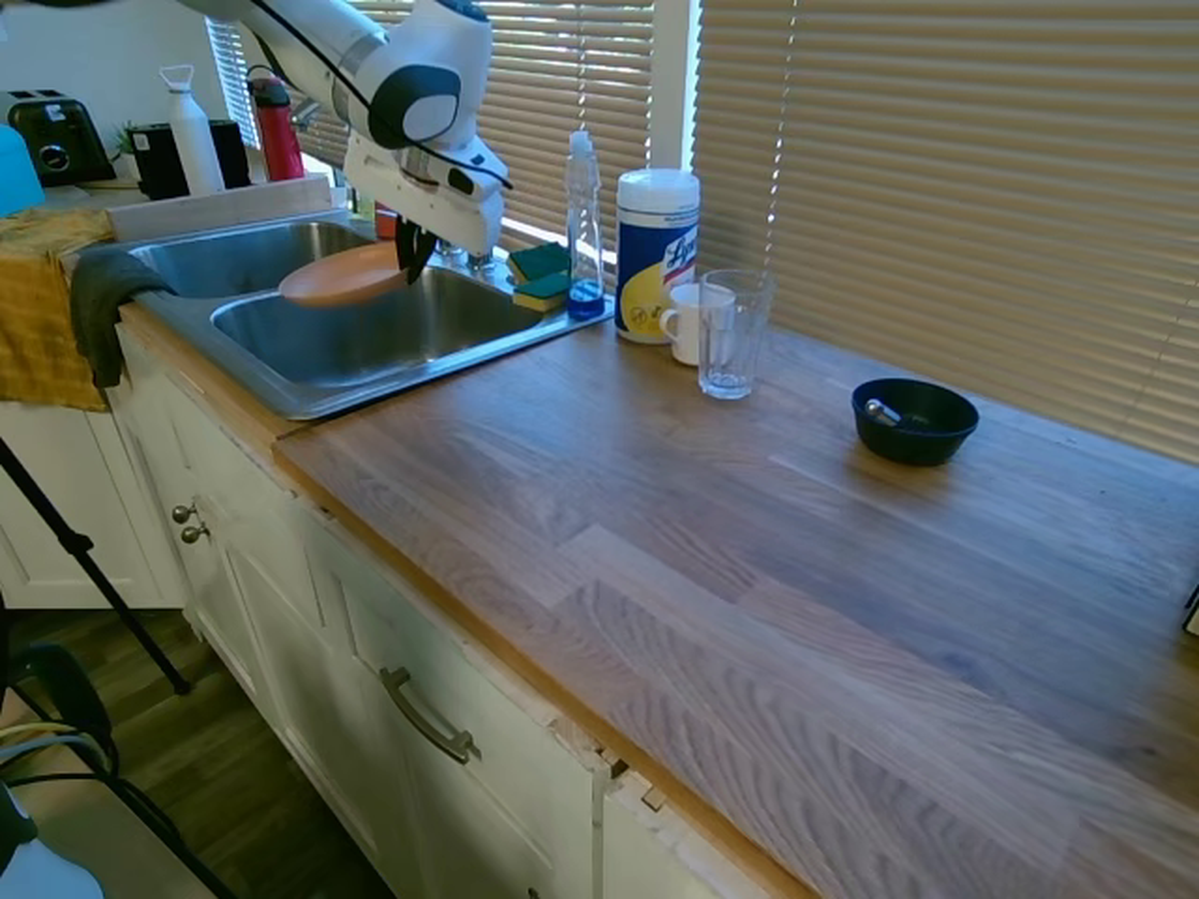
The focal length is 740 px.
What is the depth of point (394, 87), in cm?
66.0
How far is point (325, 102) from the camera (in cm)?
69.9
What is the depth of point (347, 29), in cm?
66.9
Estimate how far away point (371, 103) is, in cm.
66.5
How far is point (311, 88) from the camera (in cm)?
69.6
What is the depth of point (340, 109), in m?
0.691
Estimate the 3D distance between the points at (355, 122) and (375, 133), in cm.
2.5
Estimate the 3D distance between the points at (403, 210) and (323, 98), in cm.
18.8
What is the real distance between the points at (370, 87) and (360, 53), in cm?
3.2
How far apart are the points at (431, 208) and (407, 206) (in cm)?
3.4
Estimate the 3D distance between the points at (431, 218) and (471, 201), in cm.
7.1
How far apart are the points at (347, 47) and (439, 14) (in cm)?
9.2
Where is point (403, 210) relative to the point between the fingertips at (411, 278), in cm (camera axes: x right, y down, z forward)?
1.3, -6.0, -8.6
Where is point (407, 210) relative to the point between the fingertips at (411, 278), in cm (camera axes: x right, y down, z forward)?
1.8, -5.9, -8.8
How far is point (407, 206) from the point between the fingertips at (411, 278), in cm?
11.2
